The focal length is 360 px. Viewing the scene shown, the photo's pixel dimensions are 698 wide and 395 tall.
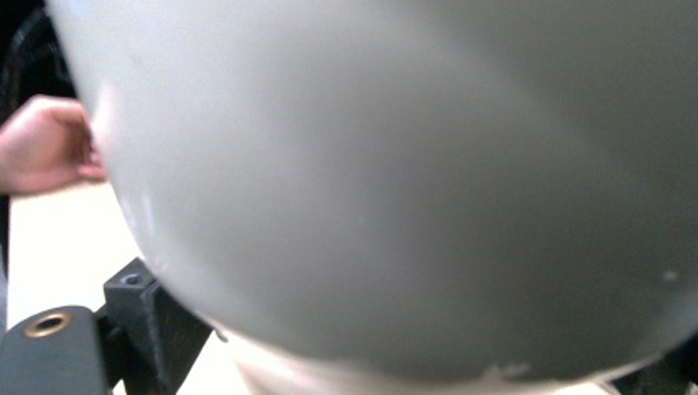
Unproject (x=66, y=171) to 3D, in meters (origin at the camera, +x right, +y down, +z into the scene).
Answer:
(-0.288, -0.026, 0.363)

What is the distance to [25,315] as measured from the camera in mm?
228

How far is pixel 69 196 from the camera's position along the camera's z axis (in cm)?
35.3

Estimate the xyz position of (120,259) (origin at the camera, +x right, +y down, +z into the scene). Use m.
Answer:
(-0.176, 0.048, 0.274)

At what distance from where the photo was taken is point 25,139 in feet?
1.09

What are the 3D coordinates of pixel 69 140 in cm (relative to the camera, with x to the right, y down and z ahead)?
(-27.7, -5.6, 35.3)

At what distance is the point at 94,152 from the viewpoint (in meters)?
0.37

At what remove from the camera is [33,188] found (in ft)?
1.15

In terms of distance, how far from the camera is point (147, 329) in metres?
0.06

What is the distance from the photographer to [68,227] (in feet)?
1.01

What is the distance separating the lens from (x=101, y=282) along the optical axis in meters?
0.25

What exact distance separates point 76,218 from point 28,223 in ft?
0.12

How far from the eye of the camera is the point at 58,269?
26.5 centimetres
